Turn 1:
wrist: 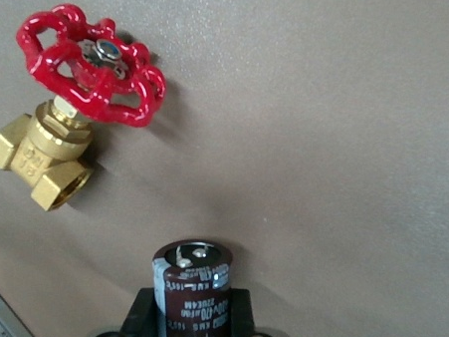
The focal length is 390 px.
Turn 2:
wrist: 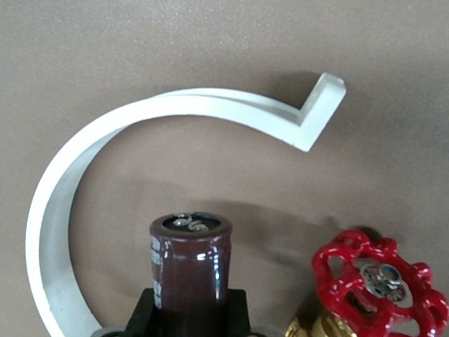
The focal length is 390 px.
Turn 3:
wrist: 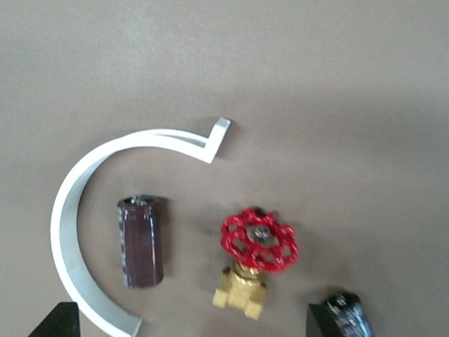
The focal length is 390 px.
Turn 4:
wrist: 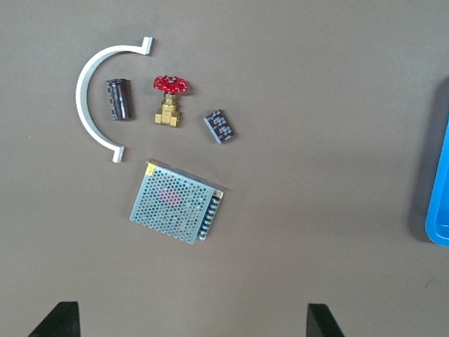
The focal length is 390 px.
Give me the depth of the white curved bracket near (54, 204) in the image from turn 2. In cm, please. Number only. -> 17.3
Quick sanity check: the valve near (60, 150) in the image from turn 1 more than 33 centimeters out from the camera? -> No
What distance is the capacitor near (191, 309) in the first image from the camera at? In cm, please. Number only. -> 13.9
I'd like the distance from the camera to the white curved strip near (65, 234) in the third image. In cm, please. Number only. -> 28.6
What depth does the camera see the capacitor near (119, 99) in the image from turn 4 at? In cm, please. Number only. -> 58.9
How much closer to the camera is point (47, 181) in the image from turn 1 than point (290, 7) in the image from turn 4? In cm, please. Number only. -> 43.0
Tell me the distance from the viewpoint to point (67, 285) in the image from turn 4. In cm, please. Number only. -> 67.6
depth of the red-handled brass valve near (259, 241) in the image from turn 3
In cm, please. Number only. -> 24.2
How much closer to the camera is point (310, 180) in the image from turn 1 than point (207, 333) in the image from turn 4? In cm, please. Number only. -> 51.8
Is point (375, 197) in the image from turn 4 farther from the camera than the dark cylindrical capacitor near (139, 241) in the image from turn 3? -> Yes
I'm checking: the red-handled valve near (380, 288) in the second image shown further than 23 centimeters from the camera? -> No
